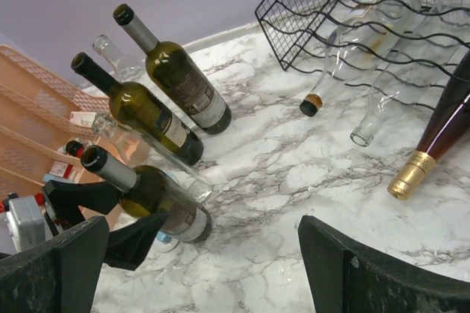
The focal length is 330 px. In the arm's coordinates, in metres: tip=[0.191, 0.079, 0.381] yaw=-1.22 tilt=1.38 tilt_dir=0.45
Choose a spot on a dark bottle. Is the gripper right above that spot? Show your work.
Dark bottle: at (454, 120)
Where the gripper would land: (342, 306)
Error right in the picture ≈ 0.183 m
Error up in the picture ≈ 0.203 m
Picture right, in the arm's axes = (cos(yaw), sin(yaw)) = (cos(-1.22), sin(-1.22)) = (0.344, -0.939)
Picture up, in the arm's axes = (-sin(yaw), cos(yaw)) = (0.939, 0.344)
Move = error right * picture right + error up * picture up = 0.183 * (0.344, -0.939) + 0.203 * (0.939, 0.344) = (0.254, -0.102) m
Goal = tip + move = (0.191, 0.079) + (0.254, -0.102) = (0.445, -0.023) m
Distance to move = sqrt(0.254^2 + (-0.102)^2) = 0.274 m
Lined up (within 0.02 m)? 0.274 >= 0.02, so no
